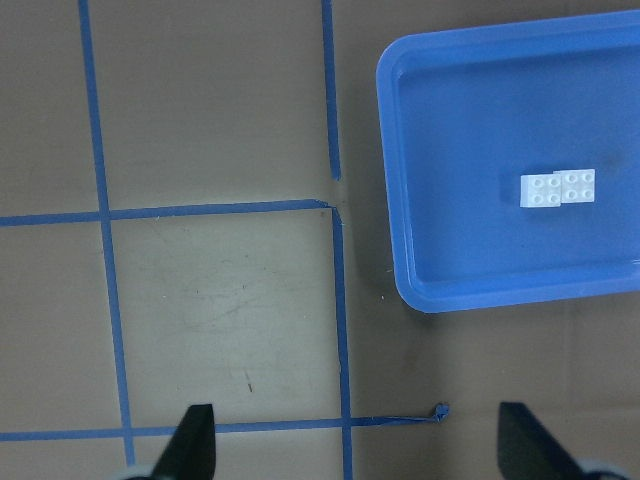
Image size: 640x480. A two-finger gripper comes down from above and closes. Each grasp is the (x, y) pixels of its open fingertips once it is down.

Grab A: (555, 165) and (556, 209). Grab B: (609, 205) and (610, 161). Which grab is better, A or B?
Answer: A

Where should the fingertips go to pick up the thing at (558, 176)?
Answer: [[552, 161], [555, 213]]

